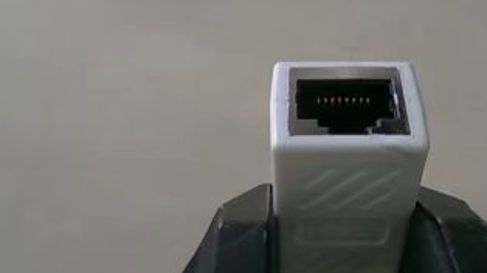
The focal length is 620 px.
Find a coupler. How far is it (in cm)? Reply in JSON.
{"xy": [345, 148], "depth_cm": 7.9}
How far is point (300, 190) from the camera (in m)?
0.084
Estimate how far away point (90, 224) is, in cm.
10.9
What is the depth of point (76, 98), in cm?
12.1
